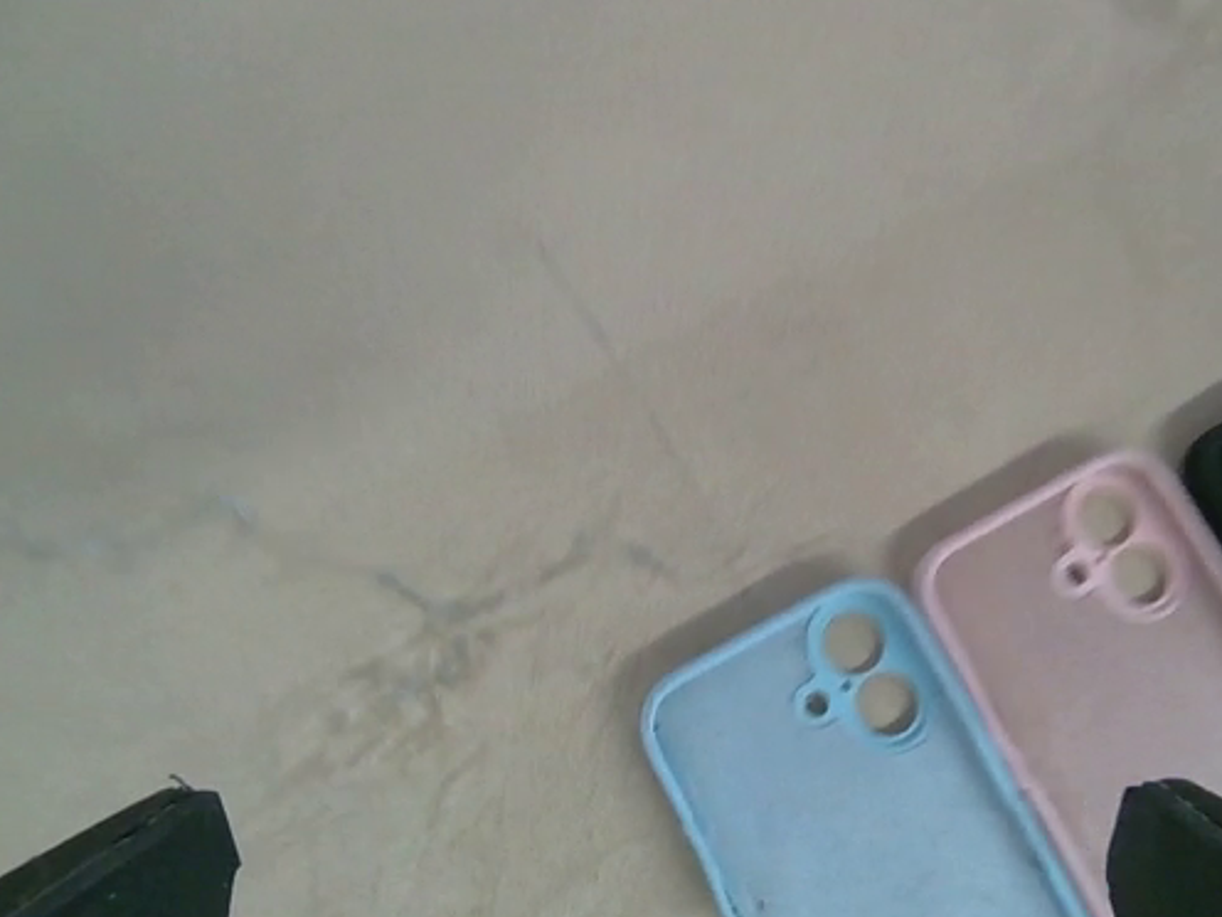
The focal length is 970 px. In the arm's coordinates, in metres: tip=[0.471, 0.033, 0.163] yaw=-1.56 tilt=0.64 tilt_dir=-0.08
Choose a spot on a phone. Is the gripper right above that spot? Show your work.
Phone: at (895, 896)
Going straight down, the gripper lands at: (633, 744)
Error right in the image ≈ 0.066 m
Error up in the image ≈ -0.038 m
Image right, in the arm's axes = (cos(yaw), sin(yaw)) = (cos(-1.56), sin(-1.56)) = (0.011, -1.000)
Image up, in the arm's axes = (-sin(yaw), cos(yaw)) = (1.000, 0.011)
Move = error right × image right + error up × image up = 0.066 × (0.011, -1.000) + (-0.038) × (1.000, 0.011) = (-0.037, -0.066) m
New position = tip + move = (0.471, 0.033) + (-0.037, -0.066) = (0.434, -0.033) m
Length of the move = √((-0.037)² + (-0.066)²) = 0.076 m
Lined up (within 0.02 m)? 0.076 ≥ 0.02, so no
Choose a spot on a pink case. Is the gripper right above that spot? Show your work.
Pink case: at (1104, 691)
Going straight down, the gripper lands at: (633, 744)
Error right in the image ≈ 0.123 m
Error up in the image ≈ 0.012 m
Image right, in the arm's axes = (cos(yaw), sin(yaw)) = (cos(-1.56), sin(-1.56)) = (0.011, -1.000)
Image up, in the arm's axes = (-sin(yaw), cos(yaw)) = (1.000, 0.011)
Move = error right × image right + error up × image up = 0.123 × (0.011, -1.000) + 0.012 × (1.000, 0.011) = (0.013, -0.123) m
New position = tip + move = (0.471, 0.033) + (0.013, -0.123) = (0.484, -0.090) m
Length of the move = √(0.013² + (-0.123)²) = 0.124 m
Lined up (within 0.02 m)? 0.124 ≥ 0.02, so no
